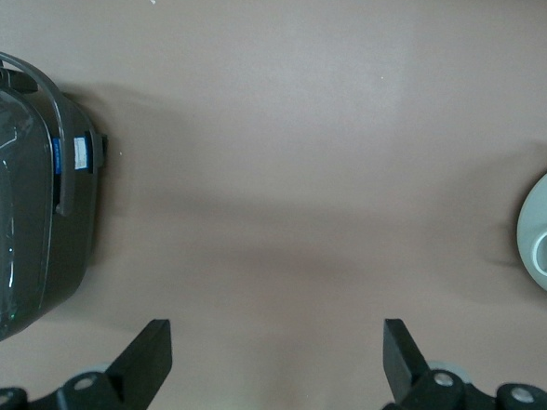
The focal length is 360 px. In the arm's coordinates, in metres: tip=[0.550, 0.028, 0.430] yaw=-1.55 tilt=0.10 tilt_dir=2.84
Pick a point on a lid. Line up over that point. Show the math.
Lid: at (25, 152)
Going straight down, the gripper lands at: (303, 179)
Offset right in the picture ~ -0.330 m
Offset up in the picture ~ 0.065 m
Picture right, in the arm's axes = (cos(yaw), sin(yaw)) = (cos(-1.55), sin(-1.55)) = (0.021, -1.000)
Picture up, in the arm's axes = (-sin(yaw), cos(yaw)) = (1.000, 0.021)
Move = offset right * picture right + offset up * picture up = -0.330 * (0.021, -1.000) + 0.065 * (1.000, 0.021) = (0.058, 0.331) m
Goal = tip + move = (0.550, 0.028) + (0.058, 0.331) = (0.608, 0.359) m
Length of the move = sqrt(0.058**2 + 0.331**2) = 0.336 m
Lined up before moving (within 0.02 m)? 0.336 >= 0.02, so no
